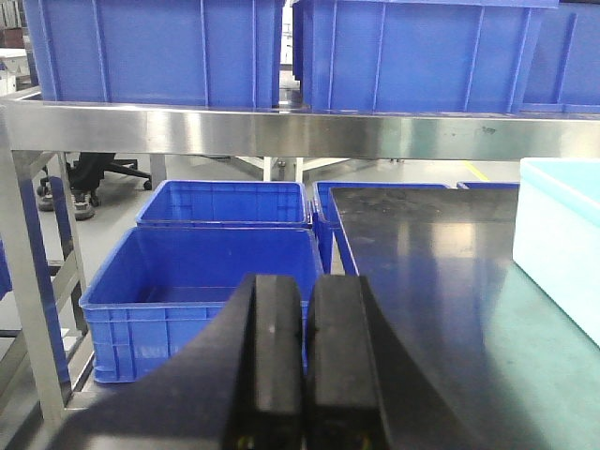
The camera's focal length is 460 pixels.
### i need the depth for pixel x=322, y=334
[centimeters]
around 9.0 centimetres

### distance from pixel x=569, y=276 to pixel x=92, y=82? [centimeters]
around 60.3 centimetres

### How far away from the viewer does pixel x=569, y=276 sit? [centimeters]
around 36.0 centimetres

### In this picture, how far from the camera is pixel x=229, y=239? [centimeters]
around 106.1 centimetres

